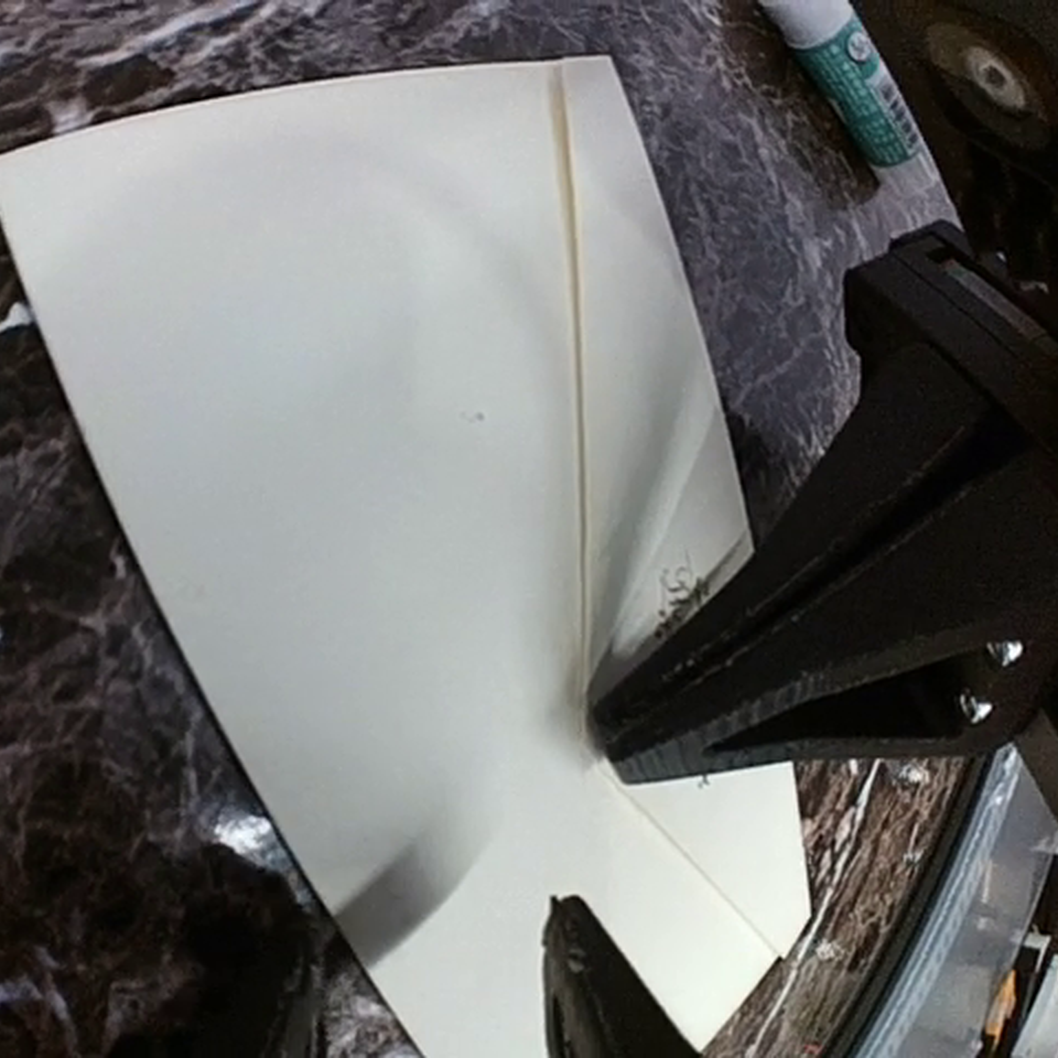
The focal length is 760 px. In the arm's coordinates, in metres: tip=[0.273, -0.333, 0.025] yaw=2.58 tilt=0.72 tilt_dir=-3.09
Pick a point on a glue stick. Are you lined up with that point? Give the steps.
Glue stick: pixel (827, 38)
Going straight down, the gripper lands at: (390, 900)
Error right in the image ~ 0.132 m
Error up in the image ~ 0.185 m
Image right, in the arm's axes = (cos(yaw), sin(yaw)) = (cos(2.58), sin(2.58)) = (-0.846, 0.533)
Image up, in the arm's axes = (-sin(yaw), cos(yaw)) = (-0.533, -0.846)
Move = error right * image right + error up * image up = 0.132 * (-0.846, 0.533) + 0.185 * (-0.533, -0.846) = (-0.210, -0.086) m
New position = tip + move = (0.273, -0.333) + (-0.210, -0.086) = (0.063, -0.419) m
Length of the move = sqrt((-0.210)**2 + (-0.086)**2) = 0.227 m
Lined up (within 0.02 m)? 0.227 >= 0.02, so no
